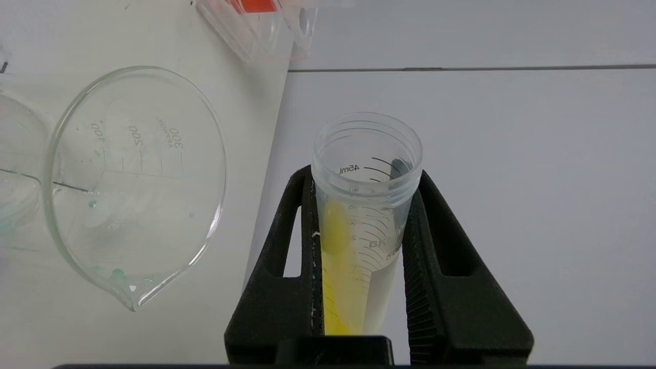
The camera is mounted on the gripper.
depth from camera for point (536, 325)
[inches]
The camera is separated from point (536, 325) by 12.2 in.
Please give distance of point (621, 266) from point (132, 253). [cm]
As the crow flies, point (621, 266) to point (132, 253) is 41.5 cm.
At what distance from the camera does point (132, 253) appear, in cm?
In this image, the depth of point (132, 253) is roughly 23.4 cm.
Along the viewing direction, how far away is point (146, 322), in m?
Measured from the camera, point (146, 322) is 0.251 m away.
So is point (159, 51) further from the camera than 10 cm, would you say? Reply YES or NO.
YES.
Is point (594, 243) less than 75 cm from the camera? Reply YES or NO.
YES.
